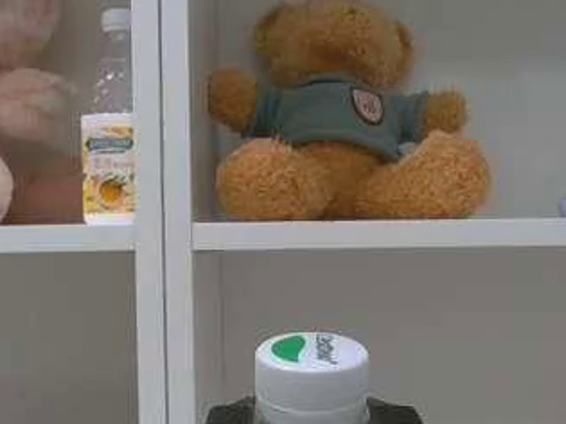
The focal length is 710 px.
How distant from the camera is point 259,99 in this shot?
24.21 inches

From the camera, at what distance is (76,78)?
2.333 ft

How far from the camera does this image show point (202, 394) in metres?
0.499

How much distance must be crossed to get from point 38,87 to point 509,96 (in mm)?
450

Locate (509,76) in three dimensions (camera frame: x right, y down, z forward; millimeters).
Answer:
(227, -136, 718)

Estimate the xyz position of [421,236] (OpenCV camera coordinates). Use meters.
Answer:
(0.093, 0.017, 0.473)

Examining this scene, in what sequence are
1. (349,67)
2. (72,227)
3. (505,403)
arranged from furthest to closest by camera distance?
(505,403)
(349,67)
(72,227)

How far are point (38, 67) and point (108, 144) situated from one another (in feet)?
0.845

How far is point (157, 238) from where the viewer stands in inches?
18.56

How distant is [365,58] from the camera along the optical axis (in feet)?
2.013

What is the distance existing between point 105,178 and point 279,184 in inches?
4.97

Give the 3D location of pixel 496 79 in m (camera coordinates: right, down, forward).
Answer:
(0.215, -0.132, 0.718)

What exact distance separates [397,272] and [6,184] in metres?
0.379

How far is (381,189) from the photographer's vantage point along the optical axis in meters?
0.546

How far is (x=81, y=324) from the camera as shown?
705 mm

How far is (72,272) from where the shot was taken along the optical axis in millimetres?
708

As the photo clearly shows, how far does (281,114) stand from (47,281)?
0.983 feet

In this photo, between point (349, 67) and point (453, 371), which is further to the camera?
point (453, 371)

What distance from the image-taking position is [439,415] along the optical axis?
0.701m

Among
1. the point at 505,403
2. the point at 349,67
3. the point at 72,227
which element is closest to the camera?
the point at 72,227

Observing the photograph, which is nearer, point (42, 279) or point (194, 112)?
point (194, 112)

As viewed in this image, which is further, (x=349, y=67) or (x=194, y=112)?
(x=349, y=67)

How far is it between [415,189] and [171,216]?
179 mm
